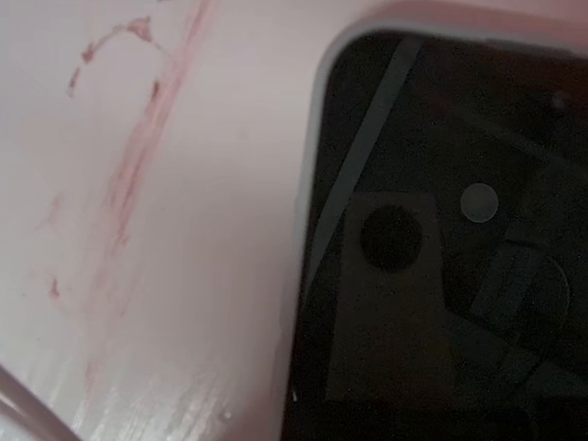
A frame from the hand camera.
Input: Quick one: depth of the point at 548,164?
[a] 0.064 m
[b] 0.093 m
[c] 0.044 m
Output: [b]
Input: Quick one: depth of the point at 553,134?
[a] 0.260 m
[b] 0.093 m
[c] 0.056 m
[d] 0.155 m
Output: [b]
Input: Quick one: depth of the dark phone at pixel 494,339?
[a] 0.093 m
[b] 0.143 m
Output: [a]
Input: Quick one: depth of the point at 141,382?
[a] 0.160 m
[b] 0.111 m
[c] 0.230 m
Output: [b]
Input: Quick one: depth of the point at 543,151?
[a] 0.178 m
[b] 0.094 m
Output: [b]
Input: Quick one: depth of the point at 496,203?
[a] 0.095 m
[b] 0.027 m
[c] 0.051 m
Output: [a]
